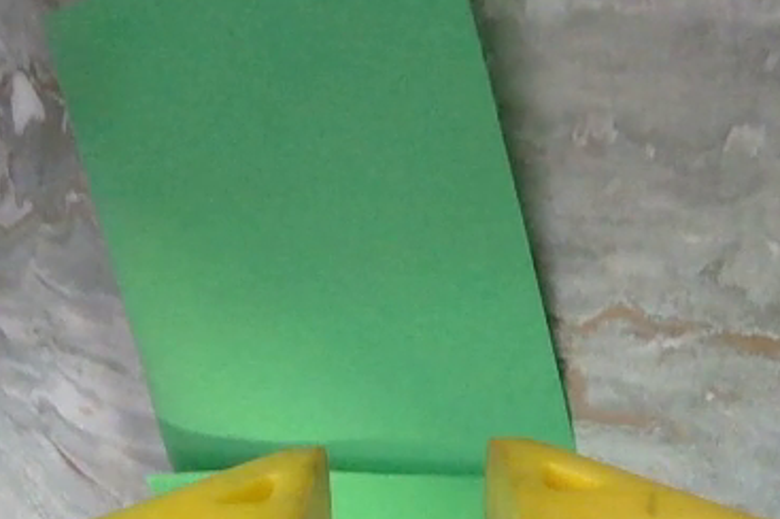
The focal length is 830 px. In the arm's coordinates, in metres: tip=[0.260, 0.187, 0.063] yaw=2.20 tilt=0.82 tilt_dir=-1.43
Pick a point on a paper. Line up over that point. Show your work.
Paper: pixel (281, 105)
Where the gripper would land: (621, 373)
Offset right in the image ~ -0.063 m
Offset up in the image ~ 0.042 m
Image right, in the arm's axes = (cos(yaw), sin(yaw)) = (cos(2.20), sin(2.20)) = (-0.589, 0.808)
Image up, in the arm's axes = (-sin(yaw), cos(yaw)) = (-0.808, -0.589)
Move = offset right * image right + offset up * image up = -0.063 * (-0.589, 0.808) + 0.042 * (-0.808, -0.589) = (0.003, -0.076) m
Target = tip + move = (0.260, 0.187) + (0.003, -0.076) = (0.263, 0.111) m
Distance to move = sqrt(0.003**2 + (-0.076)**2) = 0.076 m
Already lined up (within 0.02 m)? 0.076 >= 0.02, so no
